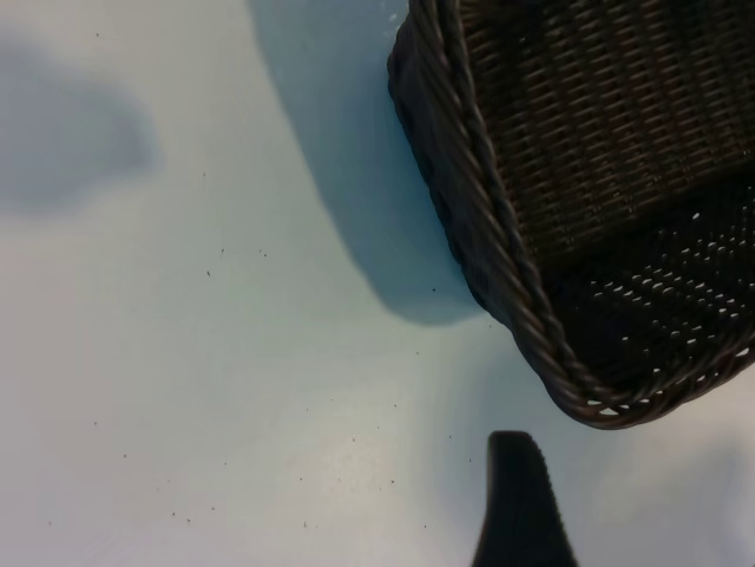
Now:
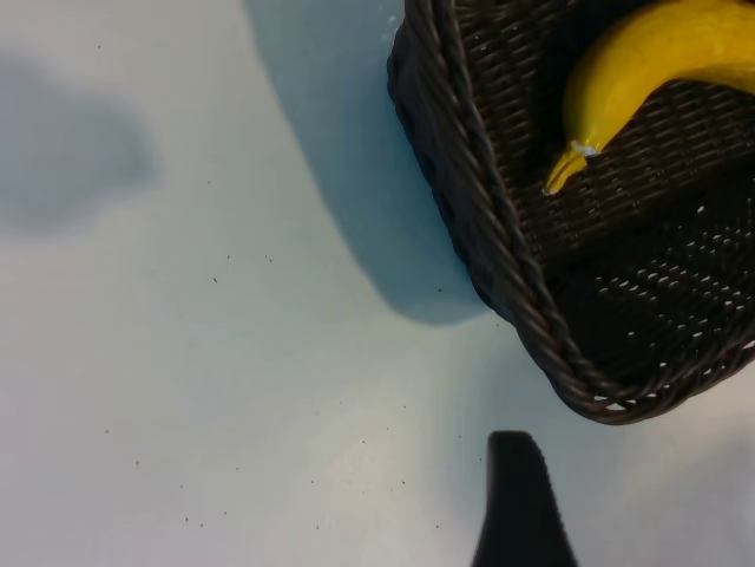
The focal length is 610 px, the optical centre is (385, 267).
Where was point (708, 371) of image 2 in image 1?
[701, 378]
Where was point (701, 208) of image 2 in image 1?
[696, 215]
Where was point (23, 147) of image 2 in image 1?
[17, 135]
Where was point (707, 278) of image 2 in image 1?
[701, 285]
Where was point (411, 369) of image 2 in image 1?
[404, 368]
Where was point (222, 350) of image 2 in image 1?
[215, 345]
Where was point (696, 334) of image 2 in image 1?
[690, 341]
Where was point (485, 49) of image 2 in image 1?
[486, 49]
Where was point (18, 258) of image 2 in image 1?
[9, 247]
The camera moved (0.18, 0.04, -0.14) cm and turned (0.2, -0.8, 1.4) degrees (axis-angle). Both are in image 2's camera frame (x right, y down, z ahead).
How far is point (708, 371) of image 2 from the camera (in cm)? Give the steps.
In image 1: (701, 378)
Lens distortion: small
Without the rotation = (701, 378) rotated by (-0.2, 0.8, -1.4) degrees = (715, 373)
Disparity in x = 715 - 708 = 7 px, too small to triangulate
Estimated depth ≈ 22.6 cm
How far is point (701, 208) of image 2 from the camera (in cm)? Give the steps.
In image 1: (696, 215)
Lens distortion: small
Without the rotation = (696, 215) rotated by (-0.2, 0.8, -1.4) degrees = (705, 209)
Disparity in x = 705 - 701 = 4 px, too small to triangulate
Estimated depth ≈ 30.3 cm
